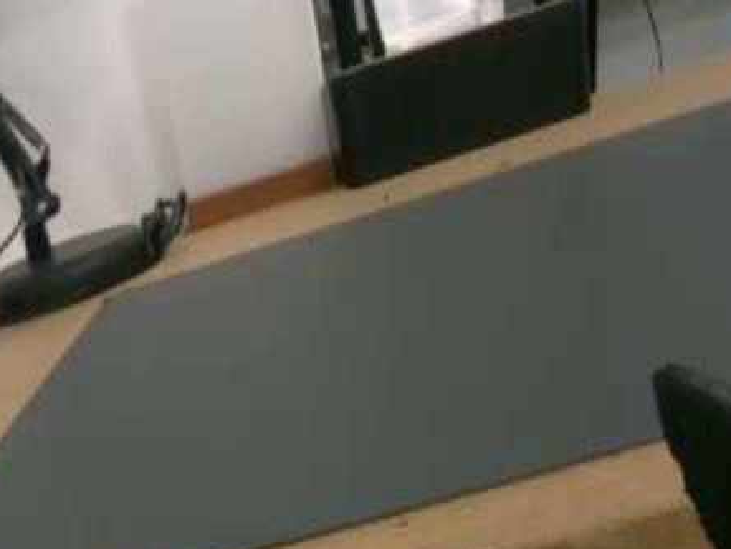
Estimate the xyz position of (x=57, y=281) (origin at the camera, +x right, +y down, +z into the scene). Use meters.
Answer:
(-0.265, 0.005, 0.664)

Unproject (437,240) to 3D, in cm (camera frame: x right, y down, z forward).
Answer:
(4.1, -1.4, 50.4)

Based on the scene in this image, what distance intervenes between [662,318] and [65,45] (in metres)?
0.672

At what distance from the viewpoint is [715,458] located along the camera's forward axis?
0.113 m

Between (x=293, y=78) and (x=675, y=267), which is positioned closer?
(x=675, y=267)

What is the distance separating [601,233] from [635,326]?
117 mm

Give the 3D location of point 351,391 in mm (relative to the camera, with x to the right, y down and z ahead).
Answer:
(-7, 36, 332)

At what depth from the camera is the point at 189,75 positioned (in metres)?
0.824

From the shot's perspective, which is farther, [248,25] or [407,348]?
[248,25]

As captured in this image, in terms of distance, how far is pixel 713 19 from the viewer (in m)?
2.995

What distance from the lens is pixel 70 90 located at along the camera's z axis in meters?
0.815

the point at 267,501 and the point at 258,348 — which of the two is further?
the point at 258,348

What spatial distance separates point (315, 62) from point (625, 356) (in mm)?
591

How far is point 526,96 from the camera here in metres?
0.777

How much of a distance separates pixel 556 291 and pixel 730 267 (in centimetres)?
6.7

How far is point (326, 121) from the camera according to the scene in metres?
0.850

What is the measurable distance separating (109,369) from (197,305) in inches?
3.36

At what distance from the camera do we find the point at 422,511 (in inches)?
9.44

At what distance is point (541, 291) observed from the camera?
376mm

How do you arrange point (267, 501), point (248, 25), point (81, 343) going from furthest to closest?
point (248, 25) → point (81, 343) → point (267, 501)

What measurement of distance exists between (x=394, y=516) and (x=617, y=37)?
287.8 cm

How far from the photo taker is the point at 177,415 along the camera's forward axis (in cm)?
36.2

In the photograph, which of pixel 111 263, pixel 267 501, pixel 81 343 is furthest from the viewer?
pixel 111 263
